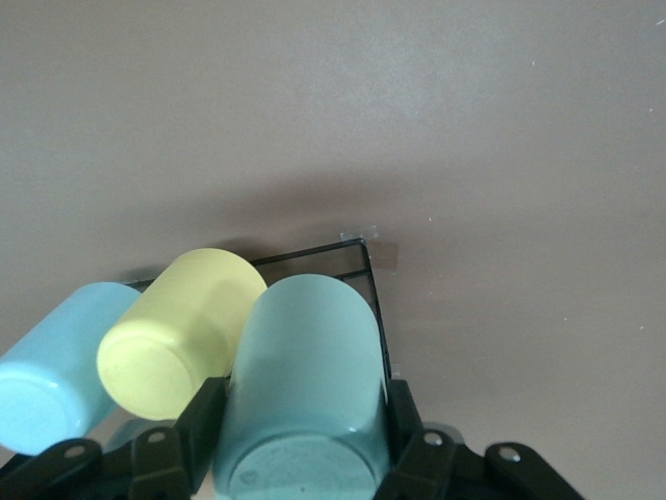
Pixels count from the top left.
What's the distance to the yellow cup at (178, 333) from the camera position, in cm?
19.5 cm
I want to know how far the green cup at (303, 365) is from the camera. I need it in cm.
14.7 cm
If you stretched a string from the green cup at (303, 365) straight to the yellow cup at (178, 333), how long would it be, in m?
0.080 m
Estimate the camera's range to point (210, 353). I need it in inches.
8.0 in
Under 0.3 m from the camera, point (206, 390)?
Yes
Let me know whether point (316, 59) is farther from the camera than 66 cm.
No
